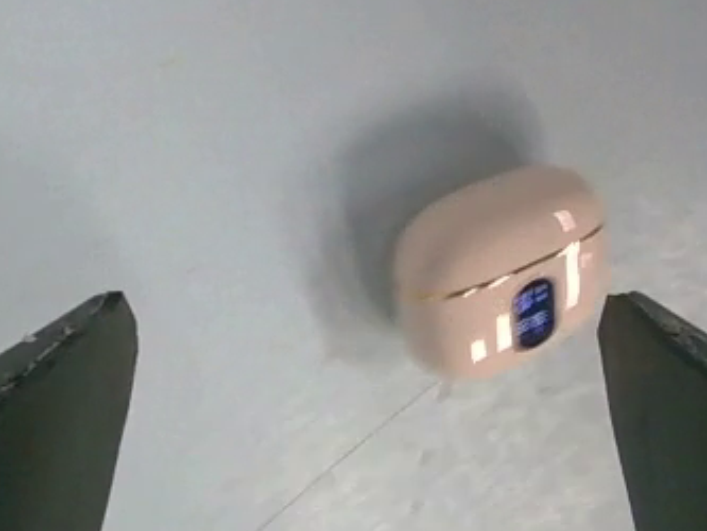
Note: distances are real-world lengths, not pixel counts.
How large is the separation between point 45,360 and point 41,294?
6.3cm

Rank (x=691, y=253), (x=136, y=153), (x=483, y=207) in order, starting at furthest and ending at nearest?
(x=691, y=253), (x=483, y=207), (x=136, y=153)

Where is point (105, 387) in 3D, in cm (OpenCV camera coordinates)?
(-3.6, 1.7, 13.5)

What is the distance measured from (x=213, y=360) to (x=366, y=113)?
2.41 inches

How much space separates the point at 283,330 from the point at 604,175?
0.093 meters

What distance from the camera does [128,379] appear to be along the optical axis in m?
0.147

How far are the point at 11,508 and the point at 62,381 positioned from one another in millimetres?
19

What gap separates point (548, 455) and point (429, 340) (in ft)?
0.279

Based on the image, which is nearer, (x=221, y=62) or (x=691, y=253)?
(x=221, y=62)

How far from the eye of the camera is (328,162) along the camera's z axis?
0.192m

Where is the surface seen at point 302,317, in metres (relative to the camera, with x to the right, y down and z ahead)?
(-0.011, 0.011, 0.204)

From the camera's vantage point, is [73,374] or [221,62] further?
[221,62]

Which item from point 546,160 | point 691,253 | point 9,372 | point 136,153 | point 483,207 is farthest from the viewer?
point 691,253

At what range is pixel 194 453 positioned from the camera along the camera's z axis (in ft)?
0.668

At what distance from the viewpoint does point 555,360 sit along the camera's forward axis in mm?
251

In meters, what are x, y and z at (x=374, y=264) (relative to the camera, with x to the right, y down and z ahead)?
(0.005, -0.001, 0.208)

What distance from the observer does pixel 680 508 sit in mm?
112

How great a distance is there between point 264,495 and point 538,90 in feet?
0.376

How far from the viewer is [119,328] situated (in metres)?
0.143

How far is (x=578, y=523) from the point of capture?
0.935 ft

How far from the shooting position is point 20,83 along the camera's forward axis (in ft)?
0.511

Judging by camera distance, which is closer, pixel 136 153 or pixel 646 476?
pixel 646 476

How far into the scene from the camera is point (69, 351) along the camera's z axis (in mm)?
119
